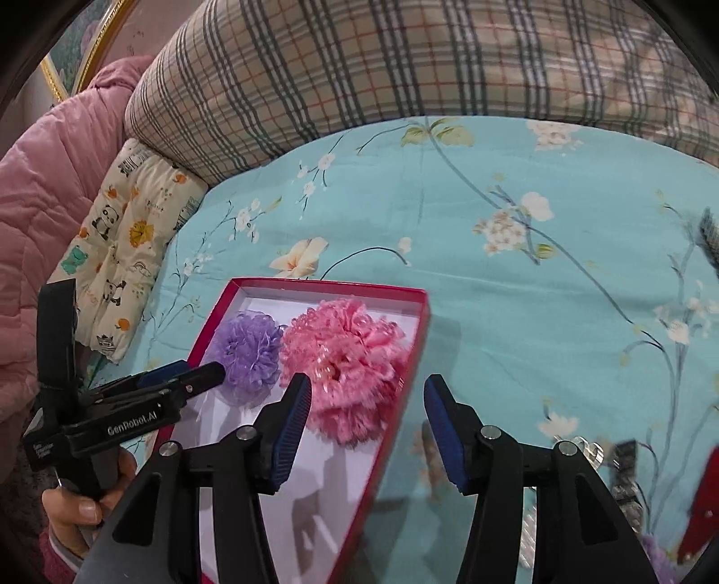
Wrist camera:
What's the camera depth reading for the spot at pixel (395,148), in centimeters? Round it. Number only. 26
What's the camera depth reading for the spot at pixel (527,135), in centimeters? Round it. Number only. 21
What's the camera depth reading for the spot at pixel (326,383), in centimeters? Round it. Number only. 16
